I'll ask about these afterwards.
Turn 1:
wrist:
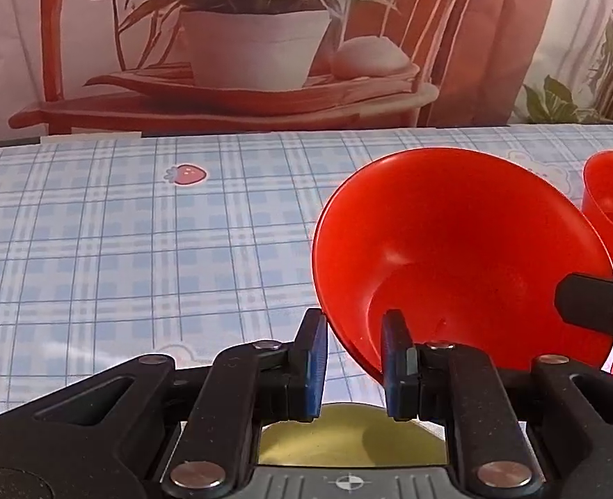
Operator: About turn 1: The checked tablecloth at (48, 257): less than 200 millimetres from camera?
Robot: no
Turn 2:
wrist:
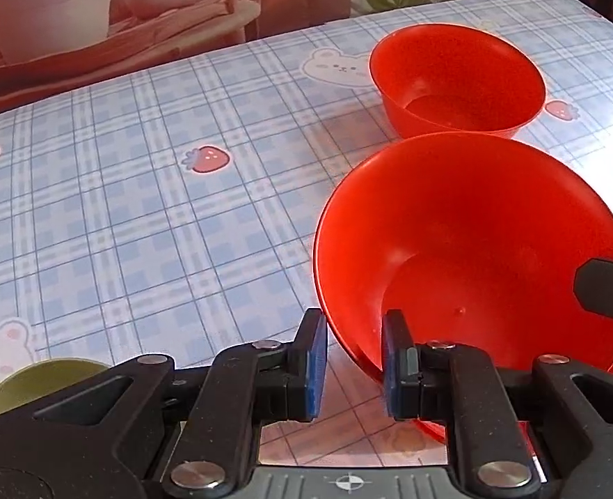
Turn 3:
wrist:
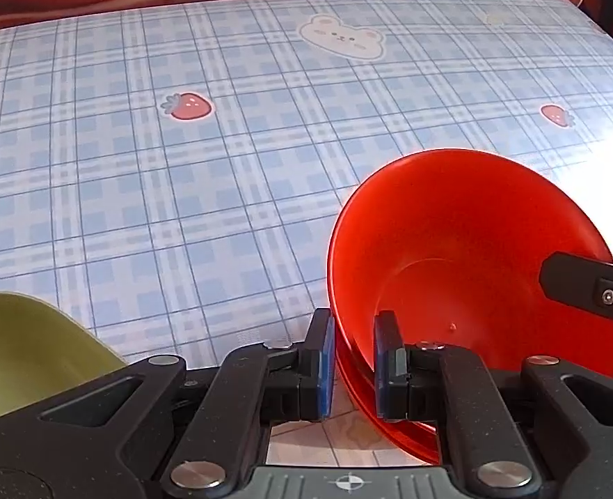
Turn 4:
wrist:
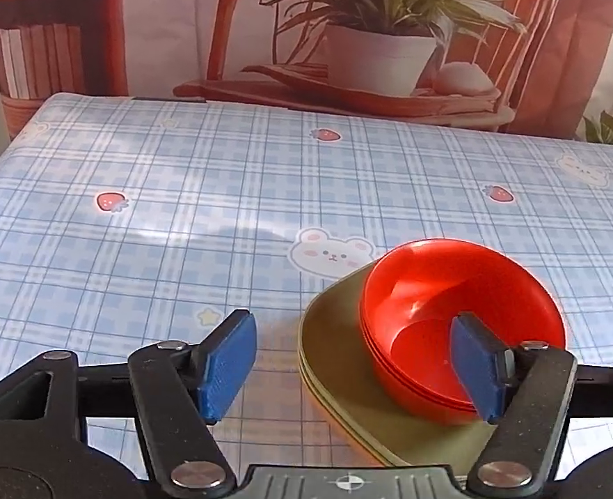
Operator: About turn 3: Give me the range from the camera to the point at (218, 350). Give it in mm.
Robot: It's roughly 234 millimetres from the lens.
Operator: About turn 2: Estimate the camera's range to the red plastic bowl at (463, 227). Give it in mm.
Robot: It's about 197 millimetres away.
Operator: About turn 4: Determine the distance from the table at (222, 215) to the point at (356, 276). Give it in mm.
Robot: 150 millimetres
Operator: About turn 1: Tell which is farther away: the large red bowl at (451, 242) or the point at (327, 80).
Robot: The farther one is the point at (327, 80).
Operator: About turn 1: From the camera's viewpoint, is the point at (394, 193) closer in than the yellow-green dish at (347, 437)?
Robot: yes
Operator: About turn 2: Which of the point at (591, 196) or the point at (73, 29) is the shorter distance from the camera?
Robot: Should be the point at (591, 196).
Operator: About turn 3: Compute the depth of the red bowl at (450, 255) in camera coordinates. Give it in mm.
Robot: Approximately 208 millimetres.
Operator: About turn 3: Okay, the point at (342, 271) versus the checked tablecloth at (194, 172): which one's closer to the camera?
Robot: The point at (342, 271), I think.
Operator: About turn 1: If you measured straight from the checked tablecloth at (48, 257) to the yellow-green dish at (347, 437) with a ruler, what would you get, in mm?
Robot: I get 223 millimetres.
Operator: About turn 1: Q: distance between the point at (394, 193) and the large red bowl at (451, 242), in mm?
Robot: Around 31 millimetres.
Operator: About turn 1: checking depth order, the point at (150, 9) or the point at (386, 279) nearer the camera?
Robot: The point at (386, 279) sits closer.
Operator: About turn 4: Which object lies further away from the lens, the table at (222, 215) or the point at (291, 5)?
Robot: The point at (291, 5) is further away.
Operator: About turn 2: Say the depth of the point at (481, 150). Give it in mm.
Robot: Close to 186 millimetres.
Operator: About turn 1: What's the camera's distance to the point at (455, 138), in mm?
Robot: Looks like 453 millimetres.
